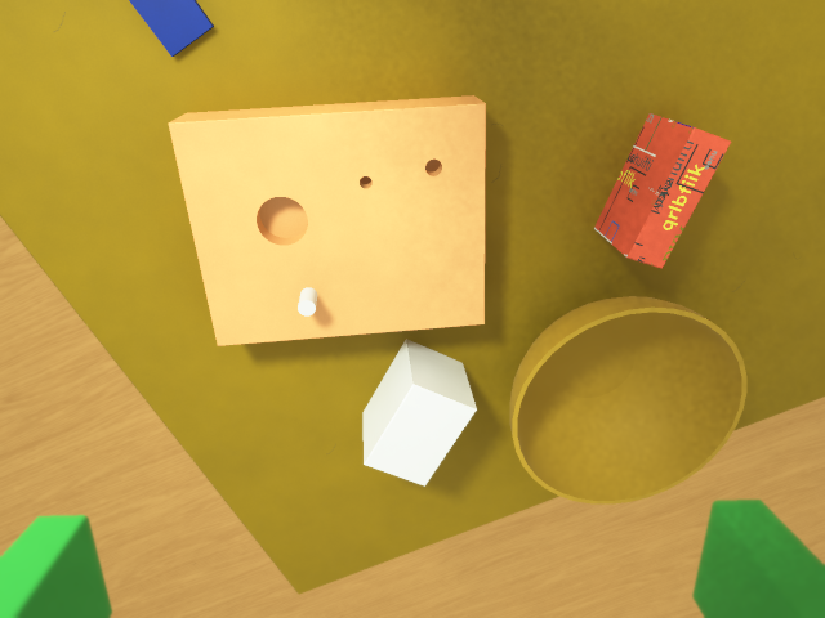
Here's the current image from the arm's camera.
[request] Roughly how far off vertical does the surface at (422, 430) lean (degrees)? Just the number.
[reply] 90
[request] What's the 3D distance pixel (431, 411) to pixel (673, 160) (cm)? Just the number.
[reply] 19
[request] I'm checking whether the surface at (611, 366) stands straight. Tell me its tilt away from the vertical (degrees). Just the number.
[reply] 90
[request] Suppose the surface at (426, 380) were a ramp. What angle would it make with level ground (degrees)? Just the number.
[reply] 90
